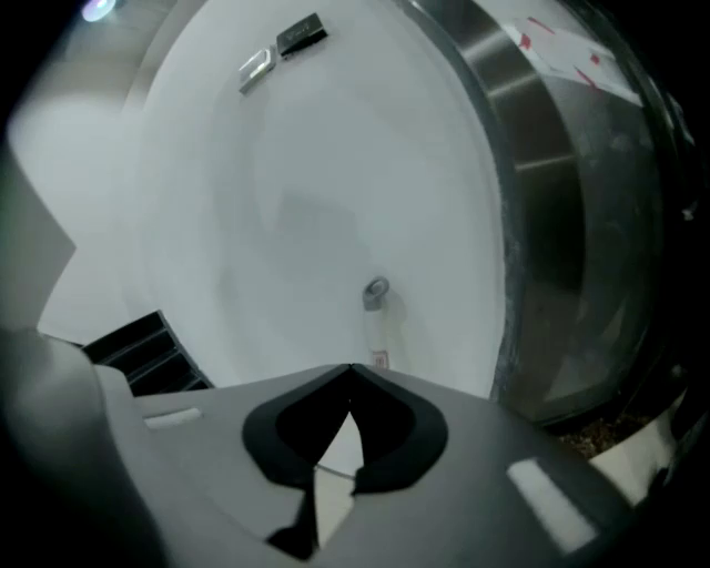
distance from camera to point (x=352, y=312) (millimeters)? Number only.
225
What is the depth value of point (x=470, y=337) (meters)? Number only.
0.182
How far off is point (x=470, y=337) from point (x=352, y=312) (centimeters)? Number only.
15.9
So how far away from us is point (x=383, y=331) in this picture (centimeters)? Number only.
21.3
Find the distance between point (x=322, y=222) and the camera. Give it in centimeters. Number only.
20.0
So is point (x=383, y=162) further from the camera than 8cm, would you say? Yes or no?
Yes
